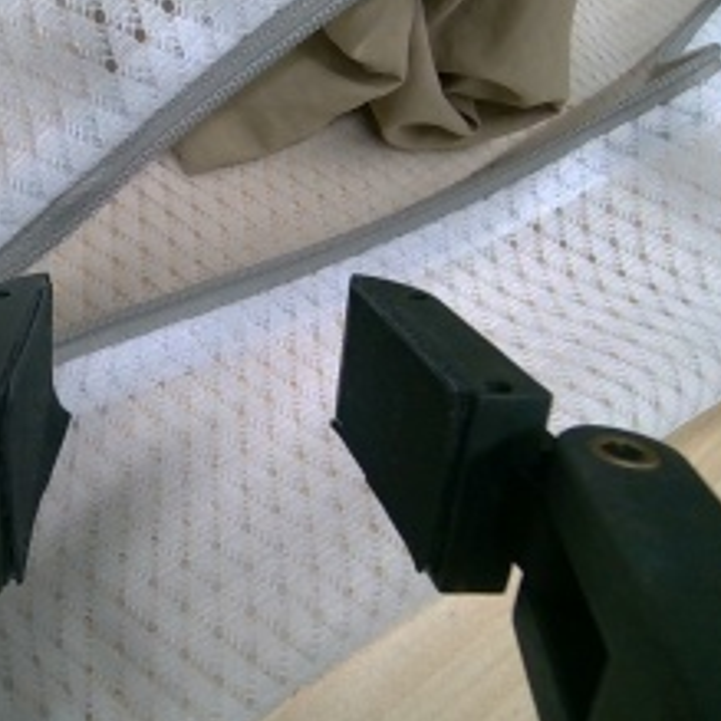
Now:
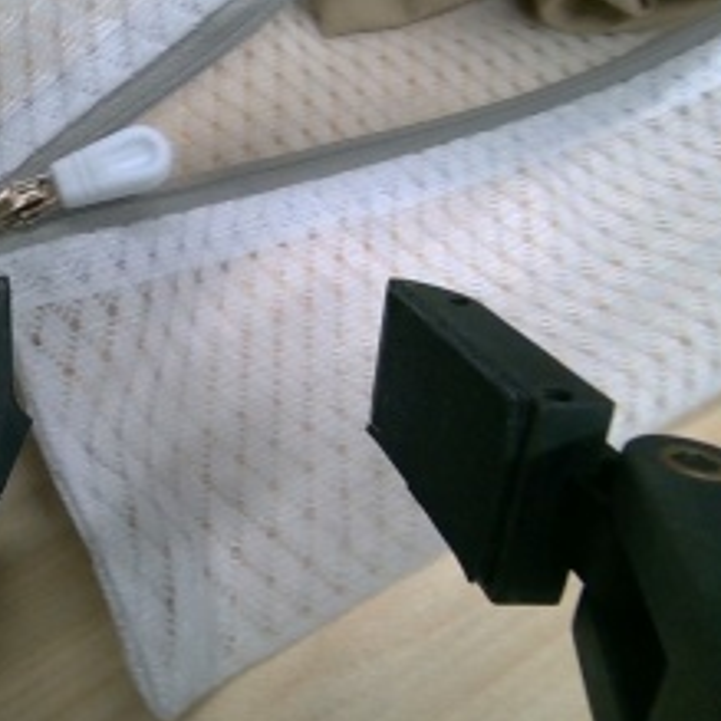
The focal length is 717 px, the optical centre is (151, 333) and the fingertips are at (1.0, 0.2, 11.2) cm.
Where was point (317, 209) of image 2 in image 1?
[193, 346]
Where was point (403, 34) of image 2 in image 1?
[262, 166]
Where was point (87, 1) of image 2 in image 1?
out of view
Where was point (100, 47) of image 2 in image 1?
out of view
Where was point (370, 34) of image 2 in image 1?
[231, 168]
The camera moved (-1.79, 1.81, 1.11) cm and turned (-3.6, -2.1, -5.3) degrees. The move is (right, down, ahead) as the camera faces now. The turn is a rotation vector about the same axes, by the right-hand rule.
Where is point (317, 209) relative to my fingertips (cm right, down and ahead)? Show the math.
Same point in image 1: (193, 346)
Lens distortion: small
With the camera's turn undone = (193, 346) rotated by (3.6, 2.1, 5.3) degrees = (220, 306)
Disparity in x = 220 - 317 = -97 px
Pixels from centre = 220 - 151 = 69 px
Depth = (focal length * move right - pixels from centre * move ahead) / disparity = (717 * (-1.79) - 69 * 1.11) / (-97) = (-1283.43 - 76.59) / (-97) = -1360.02 / (-97) = 14.0 cm
Right of the camera = (x - centre x) * depth / focal length = (317 - 151) * 14.0 / 717 = 3.2 cm
Down from the camera = (y - centre y) * depth / focal length = (209 - 333) * 14.0 / 717 = -2.4 cm
From the fingertips = (right, down, depth) - fingertips = (3.2, -2.4, 14.0) - (1.0, 0.2, 11.2) = (2.2, -2.6, 2.8) cm
Between the fingers? no
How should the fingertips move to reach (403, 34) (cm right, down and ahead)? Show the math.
Same point in image 1: (262, 166)
Lens distortion: small
With the camera's turn undone = (262, 166) rotated by (3.6, 2.1, 5.3) degrees = (309, 129)
Disparity in y = 129 - 34 = 95 px
Pixels from centre = 129 - 333 = -204 px
Depth = (focal length * move down - pixels from centre * move ahead) / disparity = (717 * 1.81 - (-204) * 1.11) / 95 = (1297.77 - (-226.44)) / 95 = 1524.21 / 95 = 16.0 cm
Right of the camera = (x - centre x) * depth / focal length = (403 - 151) * 16.0 / 717 = 5.6 cm
Down from the camera = (y - centre y) * depth / focal length = (34 - 333) * 16.0 / 717 = -6.7 cm
From the fingertips = (right, down, depth) - fingertips = (5.6, -6.7, 16.0) - (1.0, 0.2, 11.2) = (4.6, -6.9, 4.8) cm
Between the fingers? no
